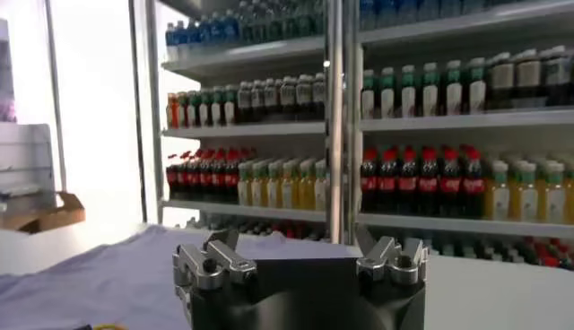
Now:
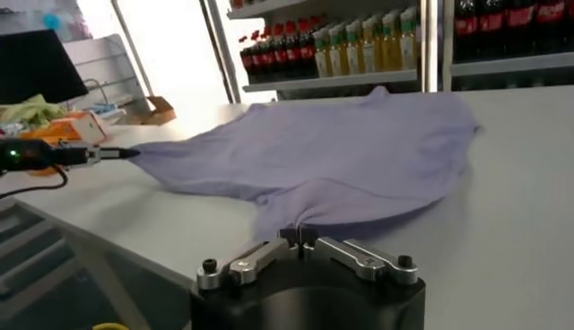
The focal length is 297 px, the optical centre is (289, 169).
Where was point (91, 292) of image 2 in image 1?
out of view
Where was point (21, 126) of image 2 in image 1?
out of view
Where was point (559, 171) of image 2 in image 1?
out of view
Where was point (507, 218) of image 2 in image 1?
out of view
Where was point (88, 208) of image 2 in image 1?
out of view
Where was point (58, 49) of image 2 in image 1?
out of view
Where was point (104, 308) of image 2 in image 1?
out of view
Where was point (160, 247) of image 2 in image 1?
out of view
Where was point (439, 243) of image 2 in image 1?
out of view
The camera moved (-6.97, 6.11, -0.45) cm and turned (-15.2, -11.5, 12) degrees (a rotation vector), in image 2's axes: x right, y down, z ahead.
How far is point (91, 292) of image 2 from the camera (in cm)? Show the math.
Same point in image 1: out of view, so can't triangulate
Estimated depth ≈ 133.8 cm
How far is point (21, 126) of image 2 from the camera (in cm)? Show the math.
Same point in image 1: out of view, so can't triangulate
Estimated depth ≈ 109.6 cm
